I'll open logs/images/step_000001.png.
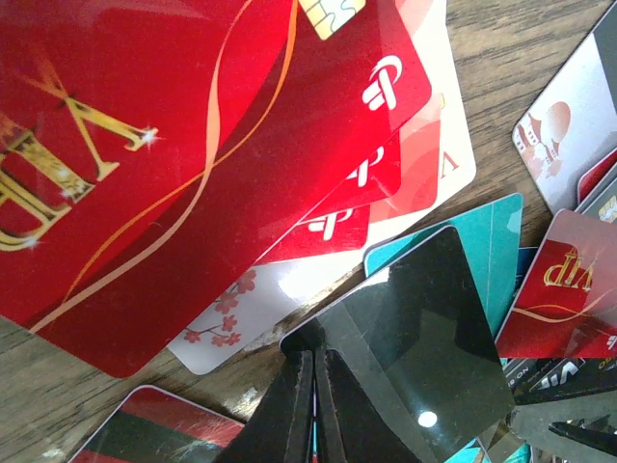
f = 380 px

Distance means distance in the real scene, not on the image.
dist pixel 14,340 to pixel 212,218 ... 4 centimeters
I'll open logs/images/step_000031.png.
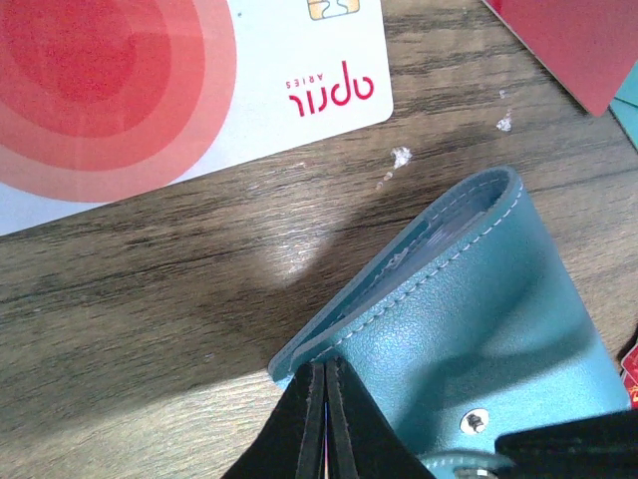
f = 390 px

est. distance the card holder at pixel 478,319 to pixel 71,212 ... 9 centimeters
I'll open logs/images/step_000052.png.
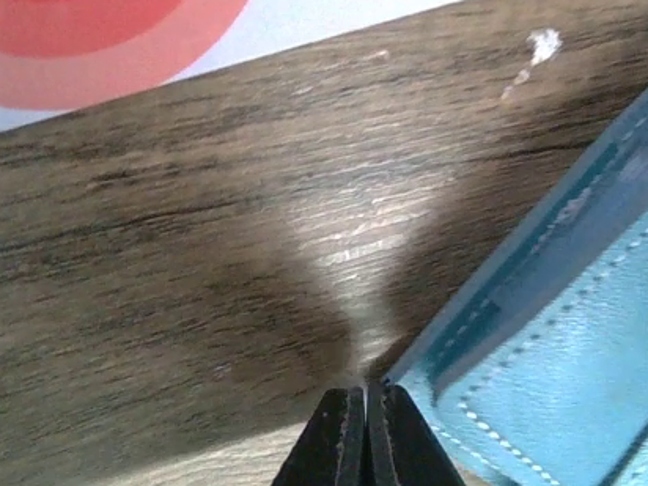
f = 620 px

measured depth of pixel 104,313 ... 9 centimeters
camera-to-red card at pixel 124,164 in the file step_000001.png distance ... 6 centimeters
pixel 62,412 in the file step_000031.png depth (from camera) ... 9 centimeters
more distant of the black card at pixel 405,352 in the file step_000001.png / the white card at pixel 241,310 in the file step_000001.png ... the black card
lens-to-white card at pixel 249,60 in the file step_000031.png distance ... 8 centimeters
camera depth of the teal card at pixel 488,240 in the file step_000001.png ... 11 centimeters
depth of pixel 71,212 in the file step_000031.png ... 7 centimeters
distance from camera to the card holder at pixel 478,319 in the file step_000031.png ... 10 centimeters
